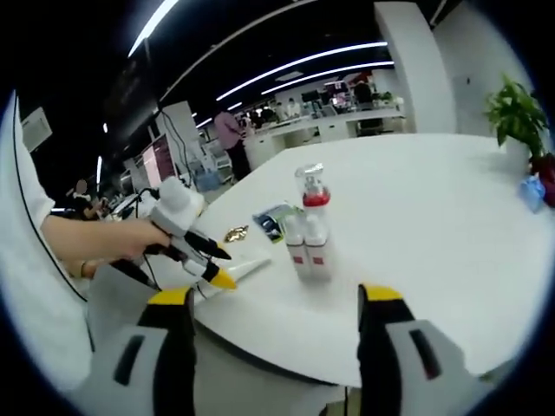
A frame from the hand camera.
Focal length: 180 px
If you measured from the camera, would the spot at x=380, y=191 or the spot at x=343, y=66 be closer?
spot at x=380, y=191
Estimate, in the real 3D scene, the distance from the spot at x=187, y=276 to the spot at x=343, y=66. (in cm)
597.1
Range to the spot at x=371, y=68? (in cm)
358.5
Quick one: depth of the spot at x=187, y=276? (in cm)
37.6
